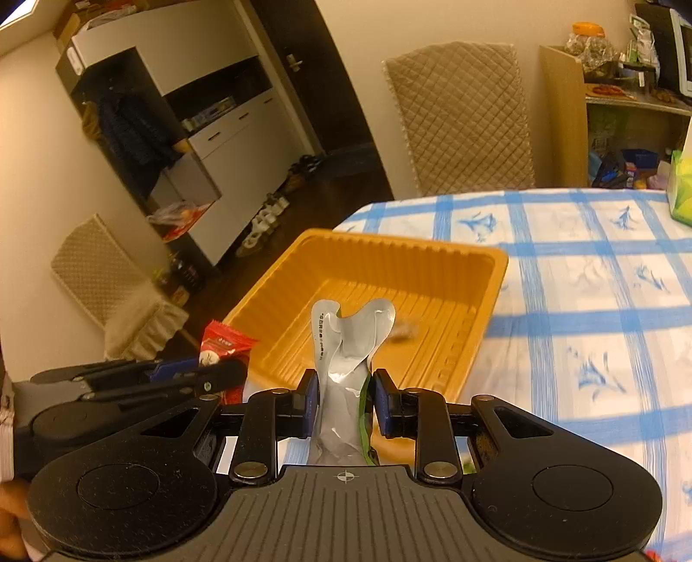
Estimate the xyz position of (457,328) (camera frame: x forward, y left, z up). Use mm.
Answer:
(320, -116, -30)

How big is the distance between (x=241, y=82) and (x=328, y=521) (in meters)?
3.049

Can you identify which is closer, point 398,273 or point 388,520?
point 388,520

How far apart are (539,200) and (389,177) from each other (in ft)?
3.411

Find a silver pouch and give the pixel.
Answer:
(346, 346)

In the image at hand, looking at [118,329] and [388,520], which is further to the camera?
[118,329]

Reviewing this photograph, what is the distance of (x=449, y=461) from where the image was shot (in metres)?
0.060

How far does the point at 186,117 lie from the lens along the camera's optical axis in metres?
1.887

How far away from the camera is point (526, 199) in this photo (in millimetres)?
415

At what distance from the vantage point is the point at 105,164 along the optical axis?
4.997ft

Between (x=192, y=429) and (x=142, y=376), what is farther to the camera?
(x=142, y=376)

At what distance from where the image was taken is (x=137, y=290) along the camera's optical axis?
1.563 metres

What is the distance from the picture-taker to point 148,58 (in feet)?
4.359

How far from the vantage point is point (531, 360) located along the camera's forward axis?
26.5 centimetres

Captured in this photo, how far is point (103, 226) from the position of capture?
54.72 inches

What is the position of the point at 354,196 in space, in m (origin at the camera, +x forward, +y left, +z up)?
(2.241, -0.062, 0.737)

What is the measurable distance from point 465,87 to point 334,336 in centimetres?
100.5

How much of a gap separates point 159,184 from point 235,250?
0.765 m
